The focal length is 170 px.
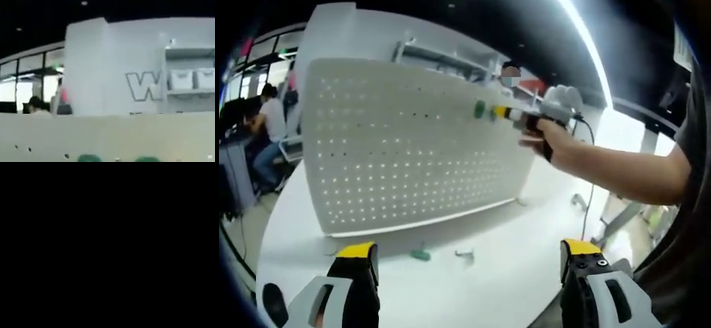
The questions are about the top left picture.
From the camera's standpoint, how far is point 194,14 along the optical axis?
251.0 centimetres

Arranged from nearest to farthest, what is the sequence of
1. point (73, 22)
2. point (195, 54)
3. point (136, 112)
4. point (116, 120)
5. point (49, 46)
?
1. point (116, 120)
2. point (195, 54)
3. point (136, 112)
4. point (73, 22)
5. point (49, 46)

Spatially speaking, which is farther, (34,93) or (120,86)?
(34,93)

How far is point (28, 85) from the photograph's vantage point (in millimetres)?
4016

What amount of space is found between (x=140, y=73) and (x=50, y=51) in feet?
7.852

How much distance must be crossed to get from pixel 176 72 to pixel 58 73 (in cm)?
267.5

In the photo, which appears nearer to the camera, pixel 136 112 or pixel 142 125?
pixel 142 125

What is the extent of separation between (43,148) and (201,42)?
2.785 metres

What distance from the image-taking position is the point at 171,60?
2344 millimetres

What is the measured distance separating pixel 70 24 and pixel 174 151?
3.221 meters

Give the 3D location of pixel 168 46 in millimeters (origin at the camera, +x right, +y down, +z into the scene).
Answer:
(740, -435, 1959)

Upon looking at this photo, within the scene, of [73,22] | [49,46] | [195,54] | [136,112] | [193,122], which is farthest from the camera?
[49,46]

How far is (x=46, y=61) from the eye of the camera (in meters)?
3.916

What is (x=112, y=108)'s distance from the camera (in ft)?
8.891

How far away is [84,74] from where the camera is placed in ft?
9.061

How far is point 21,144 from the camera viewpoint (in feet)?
0.552

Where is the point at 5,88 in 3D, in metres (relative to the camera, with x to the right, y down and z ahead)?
(-3.092, 0.133, 4.296)

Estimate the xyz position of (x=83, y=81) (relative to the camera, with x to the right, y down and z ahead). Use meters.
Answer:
(-0.392, 0.010, 2.744)

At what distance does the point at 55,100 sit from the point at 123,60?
4.287 feet

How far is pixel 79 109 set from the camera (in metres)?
2.686

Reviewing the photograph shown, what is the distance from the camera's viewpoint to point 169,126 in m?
0.121

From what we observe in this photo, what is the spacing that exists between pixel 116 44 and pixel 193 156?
2.845m

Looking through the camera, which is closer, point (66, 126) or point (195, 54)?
point (66, 126)
